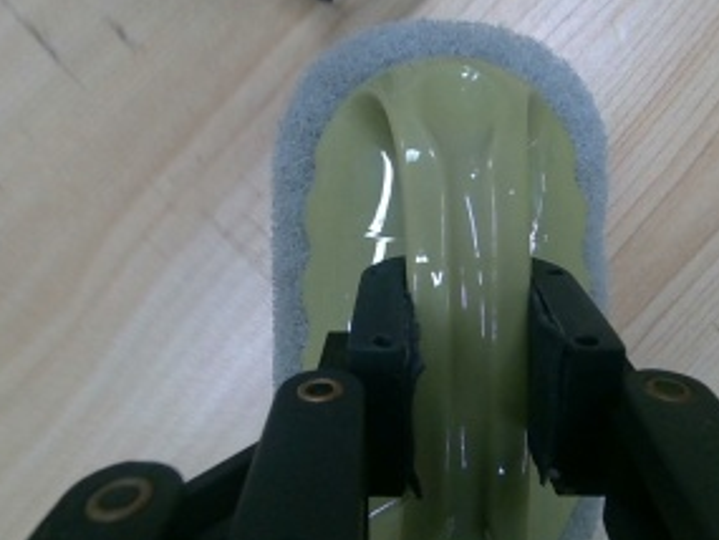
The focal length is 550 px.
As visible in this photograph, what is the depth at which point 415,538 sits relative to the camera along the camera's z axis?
0.088 metres

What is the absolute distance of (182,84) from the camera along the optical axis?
18.3cm

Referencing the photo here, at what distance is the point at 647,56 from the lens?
0.164 meters

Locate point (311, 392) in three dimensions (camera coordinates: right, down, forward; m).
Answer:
(-0.006, 0.016, 0.073)

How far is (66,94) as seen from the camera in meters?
0.188

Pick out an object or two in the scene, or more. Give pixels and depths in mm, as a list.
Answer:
- scrubber (437, 157): 89 mm

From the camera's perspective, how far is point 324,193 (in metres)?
0.112

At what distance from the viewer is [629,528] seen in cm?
6.6

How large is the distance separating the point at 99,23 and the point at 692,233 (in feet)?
0.663

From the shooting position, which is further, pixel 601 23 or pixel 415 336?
pixel 601 23

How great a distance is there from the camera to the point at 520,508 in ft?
0.284

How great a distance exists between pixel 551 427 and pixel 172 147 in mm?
150

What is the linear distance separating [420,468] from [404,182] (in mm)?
46

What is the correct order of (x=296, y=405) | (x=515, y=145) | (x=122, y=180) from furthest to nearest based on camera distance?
(x=122, y=180)
(x=515, y=145)
(x=296, y=405)

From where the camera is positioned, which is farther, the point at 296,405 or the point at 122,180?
the point at 122,180

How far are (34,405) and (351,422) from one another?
0.160m

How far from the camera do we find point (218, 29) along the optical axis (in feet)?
0.599

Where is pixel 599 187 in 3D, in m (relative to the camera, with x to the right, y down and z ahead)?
(0.071, -0.024, 0.157)
